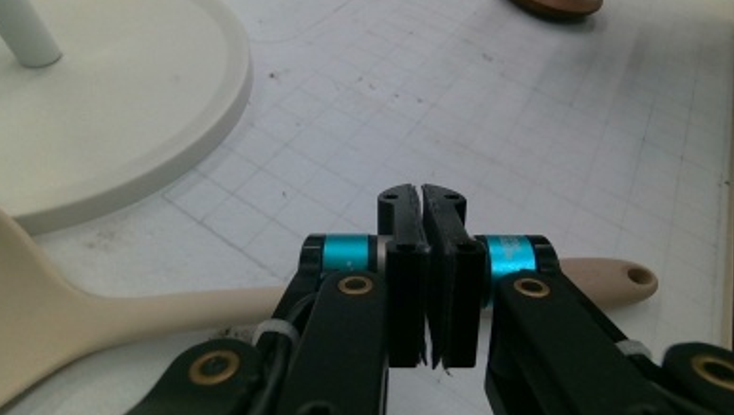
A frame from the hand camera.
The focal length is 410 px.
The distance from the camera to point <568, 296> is 65 mm.
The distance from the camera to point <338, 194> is 199 mm.
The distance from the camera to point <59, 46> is 222 mm.
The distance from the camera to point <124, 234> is 175 mm.
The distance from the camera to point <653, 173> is 232 mm.
